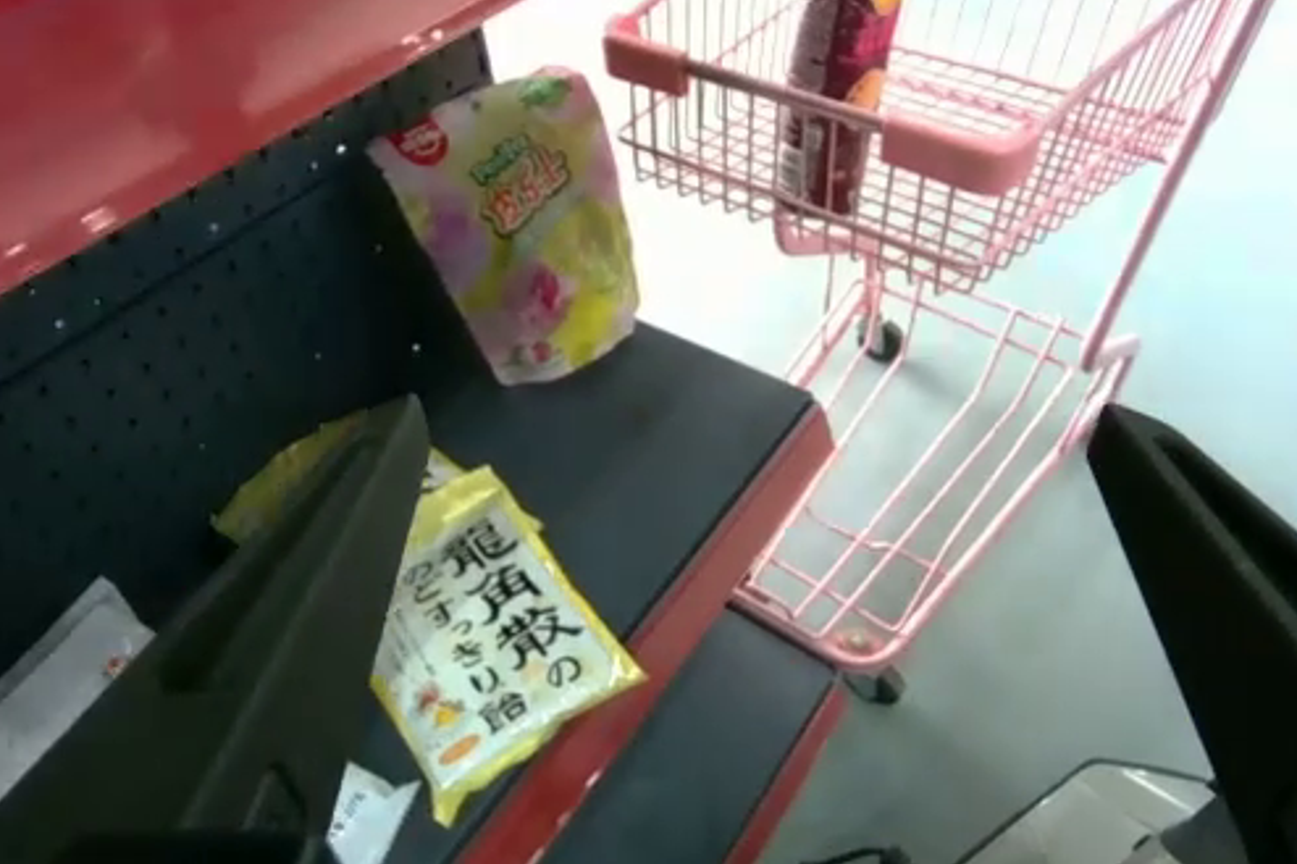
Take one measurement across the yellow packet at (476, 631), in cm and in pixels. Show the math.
True size ~ 12.4 cm
Edge pixels: (381, 703), (560, 570)
Apparent size = sqrt((560 - 381)**2 + (703 - 570)**2) = 223 px
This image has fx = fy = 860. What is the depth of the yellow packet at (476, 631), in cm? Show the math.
Distance = focal length * true size / apparent size = 860 * 12.4 / 223 = 47.8 cm
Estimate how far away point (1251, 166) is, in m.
1.654
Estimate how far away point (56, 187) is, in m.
0.149
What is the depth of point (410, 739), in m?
0.466
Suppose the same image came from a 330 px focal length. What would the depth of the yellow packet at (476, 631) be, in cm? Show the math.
Distance = focal length * true size / apparent size = 330 * 12.4 / 223 = 18.3 cm
